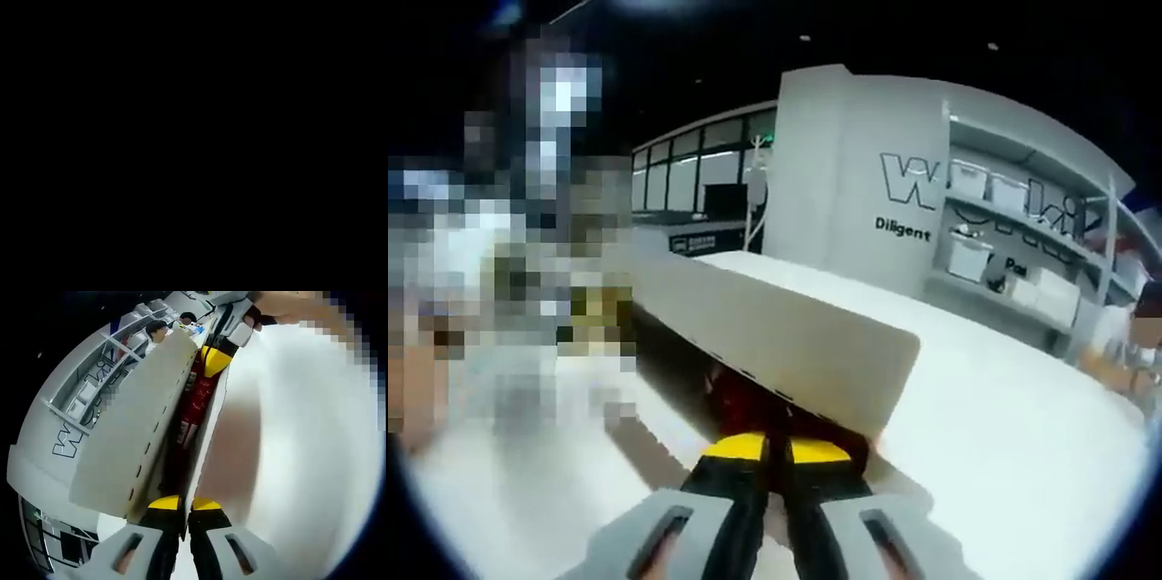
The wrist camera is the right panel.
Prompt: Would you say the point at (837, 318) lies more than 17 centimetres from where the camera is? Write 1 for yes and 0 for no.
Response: 0

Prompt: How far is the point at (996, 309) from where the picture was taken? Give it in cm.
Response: About 153.4 centimetres

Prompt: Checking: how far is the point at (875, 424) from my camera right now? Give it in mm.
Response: About 81 millimetres

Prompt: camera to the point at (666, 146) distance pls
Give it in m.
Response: About 3.942 metres

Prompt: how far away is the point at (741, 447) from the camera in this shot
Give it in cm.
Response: About 9.4 centimetres

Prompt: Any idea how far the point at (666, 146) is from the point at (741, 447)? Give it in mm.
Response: About 5587 millimetres

